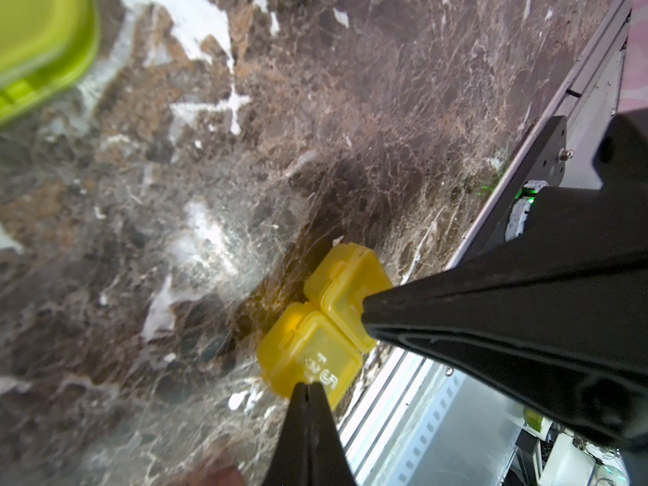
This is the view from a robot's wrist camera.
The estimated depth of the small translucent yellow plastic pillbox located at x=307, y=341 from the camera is 0.095 m.
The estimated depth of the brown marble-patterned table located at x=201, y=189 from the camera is 0.083 m.
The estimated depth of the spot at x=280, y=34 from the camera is 0.088 m.
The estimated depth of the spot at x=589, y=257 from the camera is 0.067 m.
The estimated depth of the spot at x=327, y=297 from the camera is 0.098 m.
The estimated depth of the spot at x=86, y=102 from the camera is 0.062 m.
